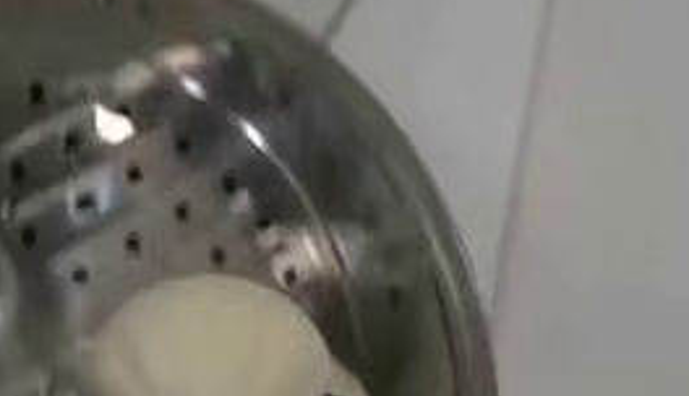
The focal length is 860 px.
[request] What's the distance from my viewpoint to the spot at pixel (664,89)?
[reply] 57cm
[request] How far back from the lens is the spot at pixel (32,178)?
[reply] 31cm
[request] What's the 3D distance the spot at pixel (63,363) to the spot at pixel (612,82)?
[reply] 43cm
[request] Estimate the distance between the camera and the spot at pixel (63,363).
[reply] 31cm
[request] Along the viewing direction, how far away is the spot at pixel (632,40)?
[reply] 61cm
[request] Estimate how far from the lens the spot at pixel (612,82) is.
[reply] 61cm
